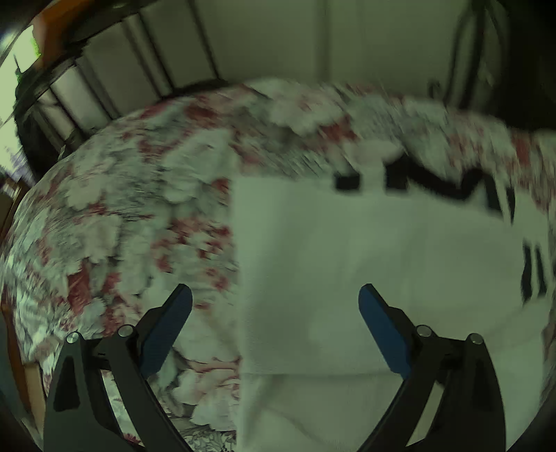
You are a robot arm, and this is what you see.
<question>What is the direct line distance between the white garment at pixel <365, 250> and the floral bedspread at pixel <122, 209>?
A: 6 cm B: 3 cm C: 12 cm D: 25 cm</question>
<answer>D: 25 cm</answer>
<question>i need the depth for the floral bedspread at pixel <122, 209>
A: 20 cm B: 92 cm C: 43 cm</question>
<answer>A: 20 cm</answer>
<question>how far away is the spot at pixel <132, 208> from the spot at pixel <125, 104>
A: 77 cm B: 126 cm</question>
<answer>A: 77 cm</answer>
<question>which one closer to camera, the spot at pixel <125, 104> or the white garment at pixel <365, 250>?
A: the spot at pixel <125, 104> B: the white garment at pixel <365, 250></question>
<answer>B: the white garment at pixel <365, 250></answer>
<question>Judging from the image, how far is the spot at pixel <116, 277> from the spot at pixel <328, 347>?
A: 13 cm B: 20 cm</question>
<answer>B: 20 cm</answer>
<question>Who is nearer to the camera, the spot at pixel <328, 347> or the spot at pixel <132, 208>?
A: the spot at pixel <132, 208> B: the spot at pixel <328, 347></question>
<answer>B: the spot at pixel <328, 347></answer>
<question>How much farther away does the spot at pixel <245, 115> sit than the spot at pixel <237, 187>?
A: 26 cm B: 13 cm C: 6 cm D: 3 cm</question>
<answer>D: 3 cm</answer>
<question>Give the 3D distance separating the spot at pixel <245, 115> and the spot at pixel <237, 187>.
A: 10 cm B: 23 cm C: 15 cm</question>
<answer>A: 10 cm</answer>
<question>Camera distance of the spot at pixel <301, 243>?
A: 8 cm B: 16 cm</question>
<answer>B: 16 cm</answer>
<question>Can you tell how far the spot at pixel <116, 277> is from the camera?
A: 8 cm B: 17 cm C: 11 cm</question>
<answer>B: 17 cm</answer>
